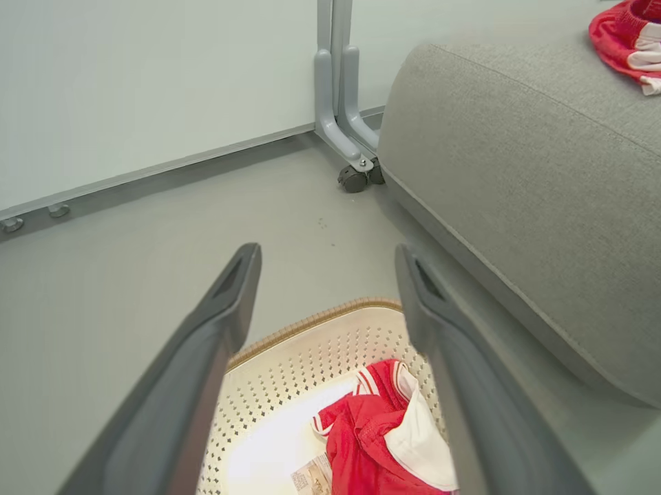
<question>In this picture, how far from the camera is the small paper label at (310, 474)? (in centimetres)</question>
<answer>The camera is 40.2 cm from the small paper label at (310, 474).</answer>
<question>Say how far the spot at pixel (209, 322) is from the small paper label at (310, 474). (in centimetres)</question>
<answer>approx 41.1 cm</answer>
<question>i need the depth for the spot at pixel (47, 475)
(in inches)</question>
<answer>It's about 15.2 in away.</answer>
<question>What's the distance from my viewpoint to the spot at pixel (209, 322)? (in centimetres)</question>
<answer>It's roughly 7.7 cm from the lens.</answer>
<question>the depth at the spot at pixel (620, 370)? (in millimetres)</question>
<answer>The spot at pixel (620, 370) sits about 367 mm away.</answer>
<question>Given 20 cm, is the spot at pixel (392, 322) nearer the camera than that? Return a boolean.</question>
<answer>False</answer>
